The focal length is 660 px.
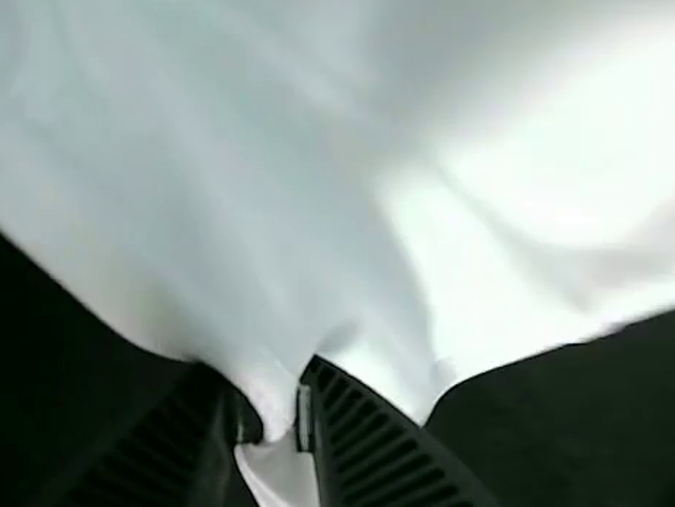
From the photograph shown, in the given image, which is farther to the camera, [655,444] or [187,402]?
[655,444]

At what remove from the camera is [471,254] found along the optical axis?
0.515 ft

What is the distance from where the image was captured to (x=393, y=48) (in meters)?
0.138

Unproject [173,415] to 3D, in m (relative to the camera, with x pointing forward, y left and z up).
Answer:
(0.104, 0.026, -0.026)

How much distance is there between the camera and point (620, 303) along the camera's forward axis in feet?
0.519

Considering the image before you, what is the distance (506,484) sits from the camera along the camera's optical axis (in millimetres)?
203

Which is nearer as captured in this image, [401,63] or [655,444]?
[401,63]

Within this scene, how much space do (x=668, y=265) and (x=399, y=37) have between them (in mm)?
79

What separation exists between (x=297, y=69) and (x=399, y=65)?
0.070 ft

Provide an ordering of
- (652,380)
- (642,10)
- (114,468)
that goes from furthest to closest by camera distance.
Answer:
(652,380) → (642,10) → (114,468)

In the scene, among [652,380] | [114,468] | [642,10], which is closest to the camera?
[114,468]

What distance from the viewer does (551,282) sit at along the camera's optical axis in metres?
0.159

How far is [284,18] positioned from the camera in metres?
0.135

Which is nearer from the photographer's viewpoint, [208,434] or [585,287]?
[208,434]

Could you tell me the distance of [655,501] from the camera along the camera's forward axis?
0.206 metres

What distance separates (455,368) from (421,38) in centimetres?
8.1

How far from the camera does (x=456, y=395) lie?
184 millimetres

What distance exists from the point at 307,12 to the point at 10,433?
0.153m

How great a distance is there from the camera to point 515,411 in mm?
190

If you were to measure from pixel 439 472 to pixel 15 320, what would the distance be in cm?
13.2

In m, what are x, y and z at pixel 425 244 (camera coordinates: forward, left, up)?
(0.155, -0.020, 0.002)

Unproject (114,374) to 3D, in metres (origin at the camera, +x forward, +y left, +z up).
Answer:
(0.184, 0.063, -0.034)

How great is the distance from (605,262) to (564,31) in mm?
53
